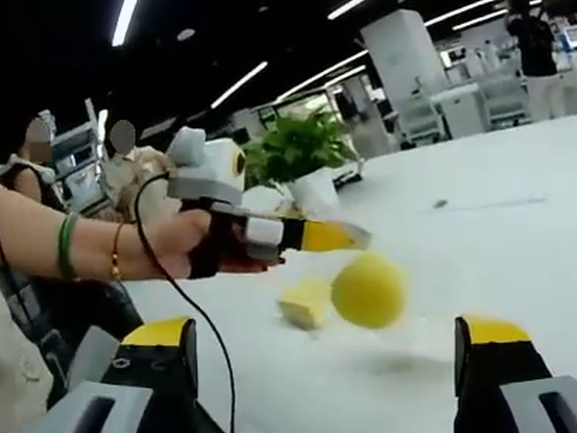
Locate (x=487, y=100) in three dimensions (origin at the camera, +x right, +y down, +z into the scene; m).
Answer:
(2.094, -1.212, 2.473)

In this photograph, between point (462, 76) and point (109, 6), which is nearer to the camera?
point (109, 6)

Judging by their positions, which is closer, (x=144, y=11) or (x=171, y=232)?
(x=171, y=232)

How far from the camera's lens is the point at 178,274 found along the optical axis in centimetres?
27.5

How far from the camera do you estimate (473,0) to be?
12.677 ft

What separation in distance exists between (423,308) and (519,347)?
12.76 inches

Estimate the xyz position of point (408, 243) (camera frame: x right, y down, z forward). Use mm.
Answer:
(225, 54, 531)

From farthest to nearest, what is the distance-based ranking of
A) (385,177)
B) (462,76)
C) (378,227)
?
1. (462,76)
2. (385,177)
3. (378,227)

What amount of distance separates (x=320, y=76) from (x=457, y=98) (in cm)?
310.5

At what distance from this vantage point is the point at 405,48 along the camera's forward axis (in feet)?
15.06

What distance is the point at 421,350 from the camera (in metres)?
0.29

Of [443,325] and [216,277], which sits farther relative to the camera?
[216,277]

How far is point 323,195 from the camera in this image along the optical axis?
0.95 m

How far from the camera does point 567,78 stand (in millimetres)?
1562

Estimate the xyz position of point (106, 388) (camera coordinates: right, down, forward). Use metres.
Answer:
(-0.054, 0.050, 0.063)

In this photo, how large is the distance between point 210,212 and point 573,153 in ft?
2.55

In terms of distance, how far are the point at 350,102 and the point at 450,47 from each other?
246.2 centimetres

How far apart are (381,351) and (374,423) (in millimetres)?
104

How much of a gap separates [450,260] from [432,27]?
6338mm

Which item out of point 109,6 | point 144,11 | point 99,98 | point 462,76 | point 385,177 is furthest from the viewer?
point 462,76

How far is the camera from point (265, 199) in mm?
1554

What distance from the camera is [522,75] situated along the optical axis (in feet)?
6.68

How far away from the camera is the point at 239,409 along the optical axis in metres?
0.33
